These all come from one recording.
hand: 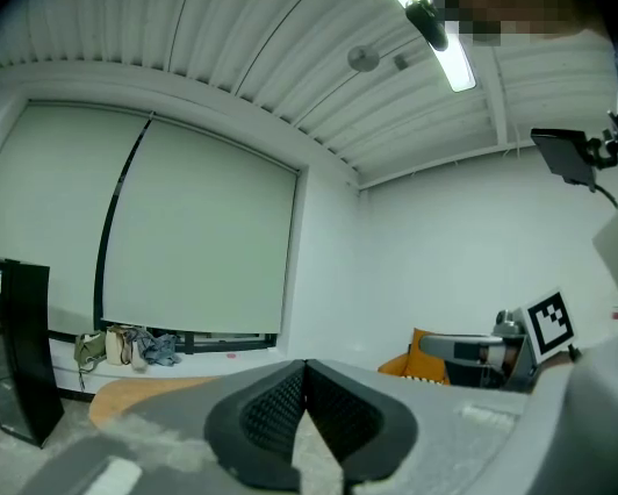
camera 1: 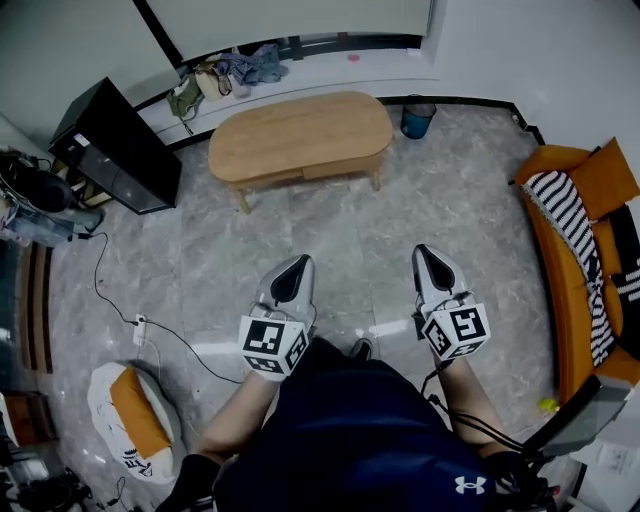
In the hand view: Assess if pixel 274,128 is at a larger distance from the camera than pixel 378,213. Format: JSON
{"value": false}

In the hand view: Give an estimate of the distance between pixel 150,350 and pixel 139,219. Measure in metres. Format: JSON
{"value_m": 1.05}

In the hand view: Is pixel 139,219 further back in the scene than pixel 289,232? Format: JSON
{"value": false}

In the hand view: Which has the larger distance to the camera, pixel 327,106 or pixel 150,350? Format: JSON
{"value": "pixel 327,106"}

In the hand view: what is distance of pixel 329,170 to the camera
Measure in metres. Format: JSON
{"value_m": 2.18}

